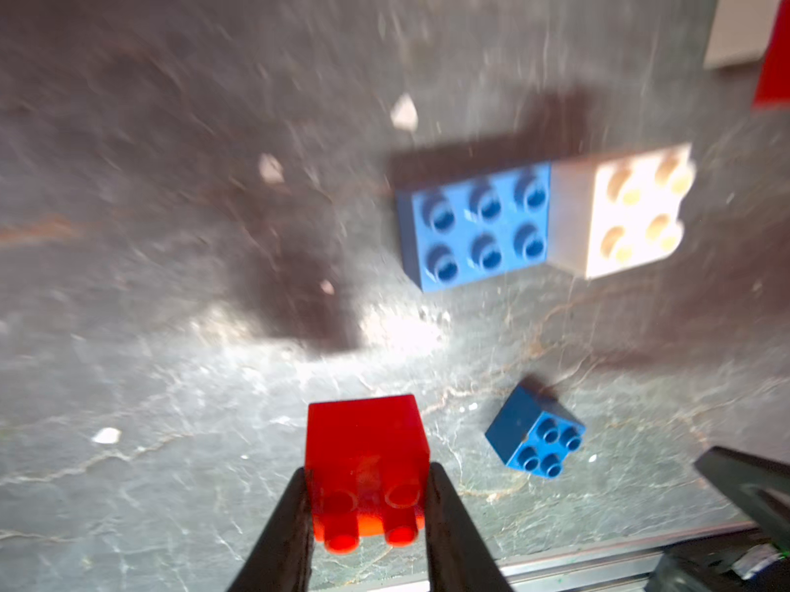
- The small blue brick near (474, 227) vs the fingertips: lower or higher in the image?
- higher
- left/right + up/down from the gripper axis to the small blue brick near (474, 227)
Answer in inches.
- 1.4 in to the right and 2.2 in up
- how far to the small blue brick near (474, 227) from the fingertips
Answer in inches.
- around 3.2 in
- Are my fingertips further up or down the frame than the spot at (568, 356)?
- down
